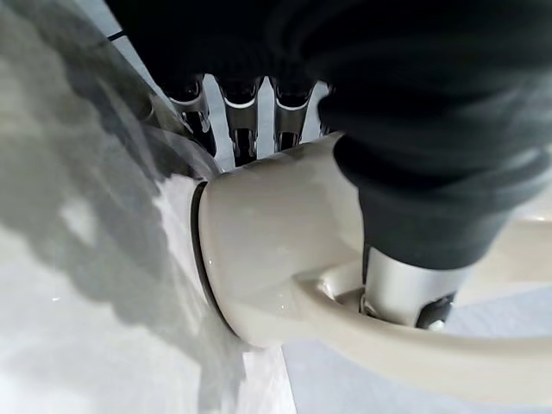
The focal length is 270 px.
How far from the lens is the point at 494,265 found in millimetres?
83

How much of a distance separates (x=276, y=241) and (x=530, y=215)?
0.254 feet

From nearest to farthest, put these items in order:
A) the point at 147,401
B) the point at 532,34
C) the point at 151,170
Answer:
1. the point at 532,34
2. the point at 147,401
3. the point at 151,170

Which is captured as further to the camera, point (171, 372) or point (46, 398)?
point (171, 372)

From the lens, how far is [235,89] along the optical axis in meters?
0.116

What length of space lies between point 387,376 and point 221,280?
0.059 meters

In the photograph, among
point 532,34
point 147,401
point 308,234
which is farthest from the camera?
point 308,234

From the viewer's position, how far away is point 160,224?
2.86 inches

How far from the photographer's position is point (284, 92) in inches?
4.72

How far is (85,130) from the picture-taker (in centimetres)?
5.2

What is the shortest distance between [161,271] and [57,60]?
4.9 cm

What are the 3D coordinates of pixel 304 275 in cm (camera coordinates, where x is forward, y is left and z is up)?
(9.2, -0.8, -1.8)

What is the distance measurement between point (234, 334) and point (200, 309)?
0.072 feet

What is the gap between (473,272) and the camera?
82 mm

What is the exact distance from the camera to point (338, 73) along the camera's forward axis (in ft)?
0.161

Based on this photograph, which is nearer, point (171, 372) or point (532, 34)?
point (532, 34)

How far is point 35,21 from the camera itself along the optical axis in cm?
4.6

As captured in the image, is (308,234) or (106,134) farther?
(308,234)

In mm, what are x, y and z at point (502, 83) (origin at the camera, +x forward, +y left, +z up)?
(36, -29, 19)

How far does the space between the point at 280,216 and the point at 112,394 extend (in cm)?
6.6

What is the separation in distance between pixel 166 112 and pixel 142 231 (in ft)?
0.164

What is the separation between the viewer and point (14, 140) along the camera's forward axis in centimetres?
3.8

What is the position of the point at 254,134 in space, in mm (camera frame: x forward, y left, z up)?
(157, 16, 51)
